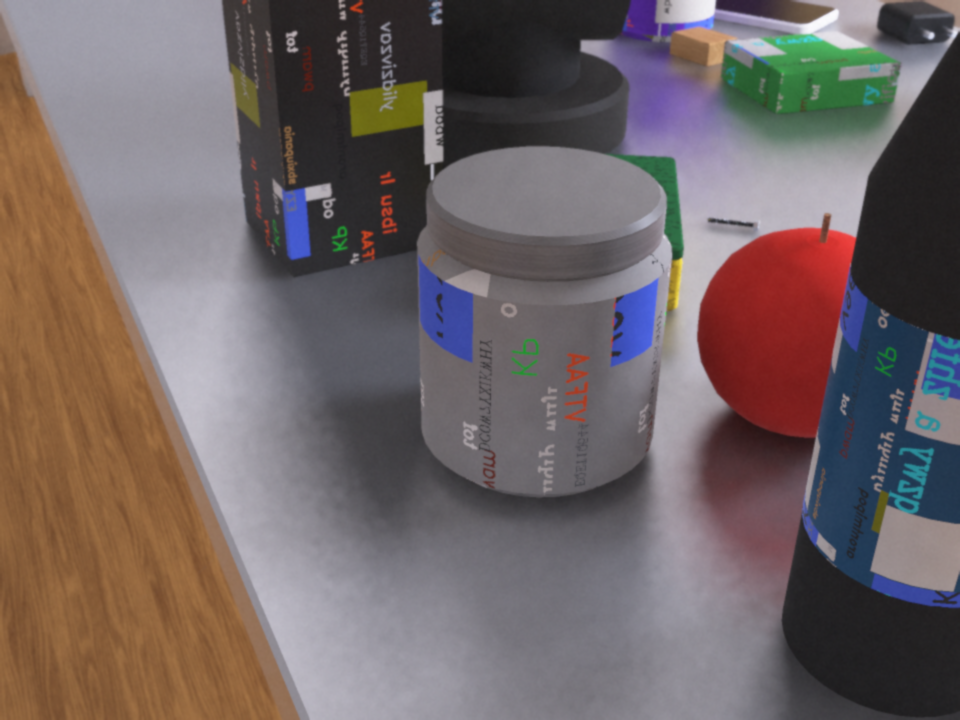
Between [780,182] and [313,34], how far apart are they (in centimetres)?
28.0

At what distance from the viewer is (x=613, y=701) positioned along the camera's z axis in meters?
0.309

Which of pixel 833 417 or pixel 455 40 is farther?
pixel 455 40

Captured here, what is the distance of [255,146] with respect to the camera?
1.714ft

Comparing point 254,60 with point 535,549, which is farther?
point 254,60

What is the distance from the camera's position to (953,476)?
0.867ft

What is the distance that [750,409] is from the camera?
39.6 centimetres

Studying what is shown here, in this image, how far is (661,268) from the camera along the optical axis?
1.174 ft

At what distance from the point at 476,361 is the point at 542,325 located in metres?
0.027

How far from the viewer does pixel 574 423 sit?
0.363 meters

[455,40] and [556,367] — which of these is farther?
[455,40]

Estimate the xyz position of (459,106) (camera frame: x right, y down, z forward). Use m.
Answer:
(-0.011, -0.138, 0.618)

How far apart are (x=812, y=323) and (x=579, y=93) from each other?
0.305 m

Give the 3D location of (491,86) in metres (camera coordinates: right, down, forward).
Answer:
(0.006, -0.151, 0.629)

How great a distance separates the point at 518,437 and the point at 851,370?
12.1 cm

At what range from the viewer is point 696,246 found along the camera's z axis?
552mm

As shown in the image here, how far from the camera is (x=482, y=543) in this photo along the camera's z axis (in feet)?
1.194
